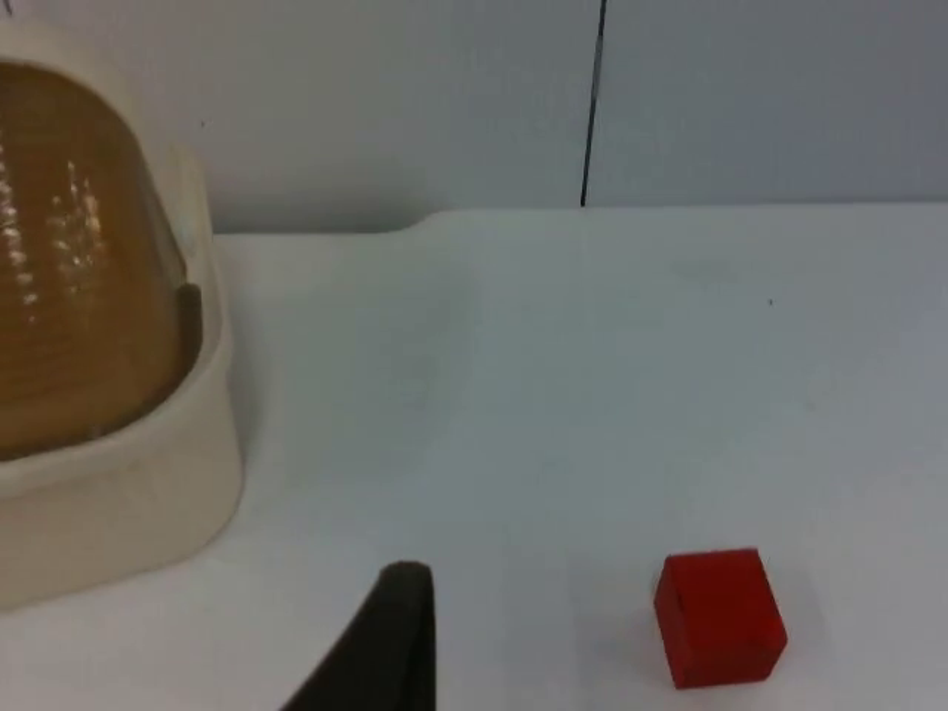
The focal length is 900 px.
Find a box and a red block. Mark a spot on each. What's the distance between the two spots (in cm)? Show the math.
Box: pixel (102, 474), depth ≈ 43.8 cm
Red block: pixel (720, 616), depth ≈ 45.5 cm
Difference across the image ≈ 31.1 cm
Depth difference = 45.5 − 43.8 = 1.7 cm
Straight-line distance = √(difference across the image² + depth difference²) = √(31.1² + 1.7²) = 31.1 cm
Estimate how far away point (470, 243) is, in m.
0.73
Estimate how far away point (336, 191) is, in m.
0.74
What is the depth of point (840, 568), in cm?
52.9
